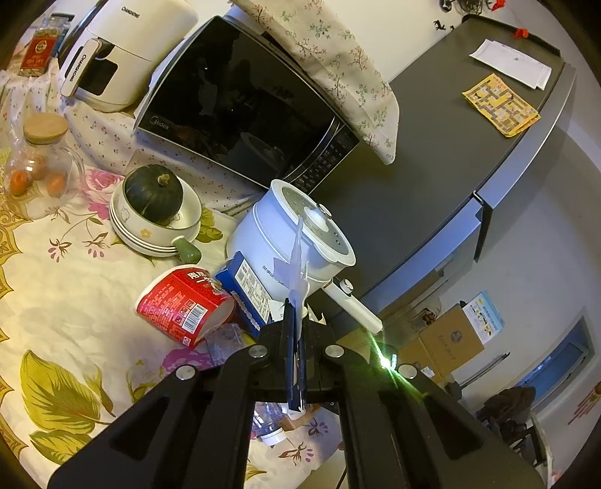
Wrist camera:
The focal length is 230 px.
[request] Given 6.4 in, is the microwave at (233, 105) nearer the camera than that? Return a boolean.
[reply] False
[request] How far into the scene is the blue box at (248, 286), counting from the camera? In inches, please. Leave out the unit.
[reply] 13.8
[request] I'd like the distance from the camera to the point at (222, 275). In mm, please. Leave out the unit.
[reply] 314
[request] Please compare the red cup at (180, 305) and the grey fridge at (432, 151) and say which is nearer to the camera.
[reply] red cup
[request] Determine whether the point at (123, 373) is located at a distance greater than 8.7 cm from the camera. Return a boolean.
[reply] True
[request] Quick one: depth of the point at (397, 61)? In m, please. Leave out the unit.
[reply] 0.617
